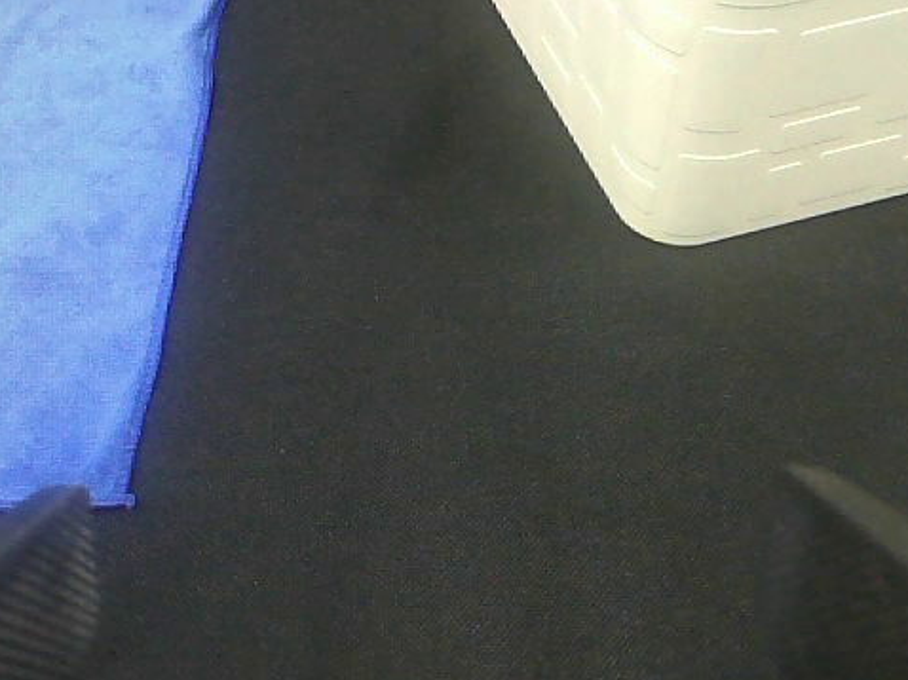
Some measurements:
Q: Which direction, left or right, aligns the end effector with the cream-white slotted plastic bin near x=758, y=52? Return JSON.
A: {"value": "right"}
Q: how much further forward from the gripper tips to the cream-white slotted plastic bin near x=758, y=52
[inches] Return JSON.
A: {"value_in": 9.8}
